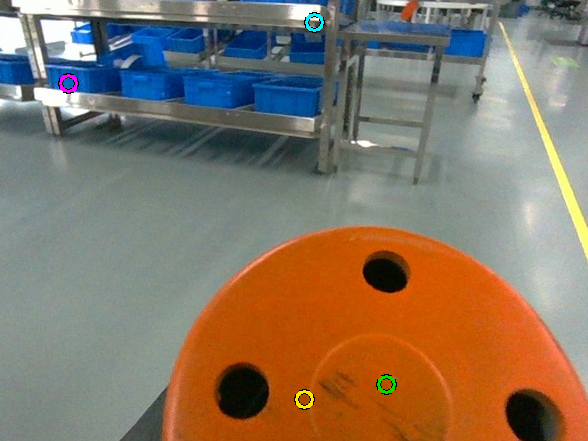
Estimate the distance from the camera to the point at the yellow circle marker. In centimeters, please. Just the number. 7.3
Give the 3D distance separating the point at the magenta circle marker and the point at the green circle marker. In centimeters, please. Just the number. 314.9
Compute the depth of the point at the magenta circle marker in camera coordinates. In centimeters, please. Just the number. 276.2
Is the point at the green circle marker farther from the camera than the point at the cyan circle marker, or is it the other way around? point at the cyan circle marker
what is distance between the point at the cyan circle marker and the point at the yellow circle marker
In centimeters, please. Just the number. 230.6
